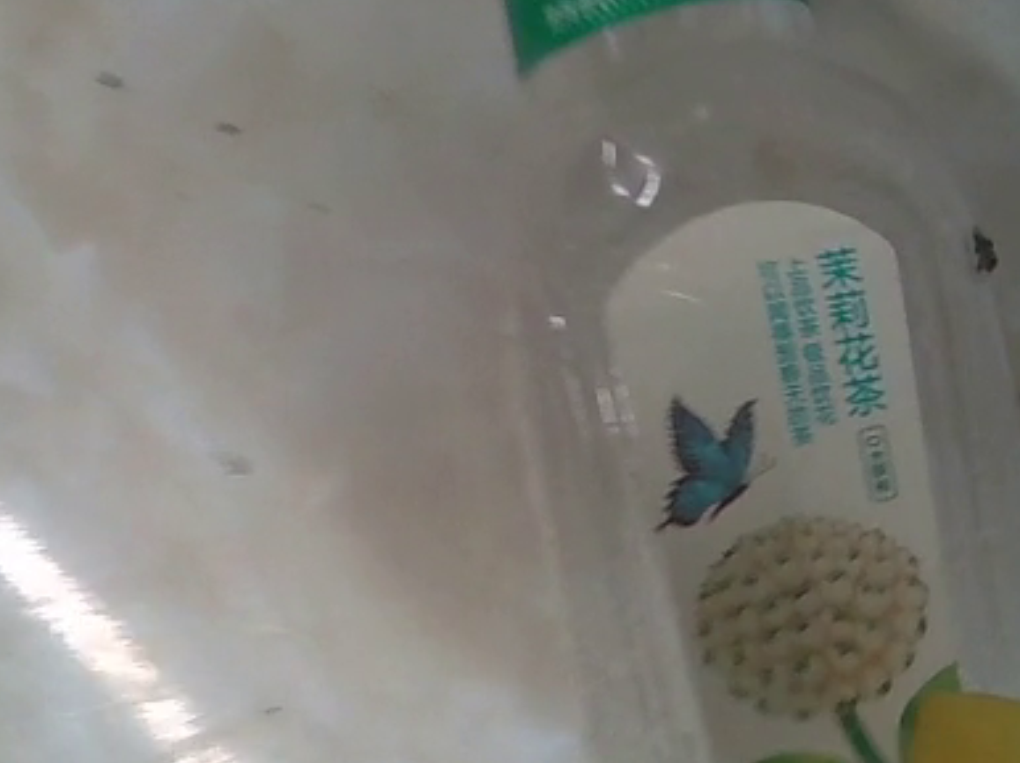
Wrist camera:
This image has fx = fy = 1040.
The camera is 17 centimetres above the floor.
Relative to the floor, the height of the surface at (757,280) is 6 centimetres.
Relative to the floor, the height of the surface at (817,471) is 6 centimetres.
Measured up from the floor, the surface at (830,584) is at 6 centimetres.
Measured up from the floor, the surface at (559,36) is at 4 centimetres.
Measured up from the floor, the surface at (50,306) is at 0 centimetres.
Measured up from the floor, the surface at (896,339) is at 6 centimetres.
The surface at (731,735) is 6 centimetres above the floor.
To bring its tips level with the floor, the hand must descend 8 centimetres.
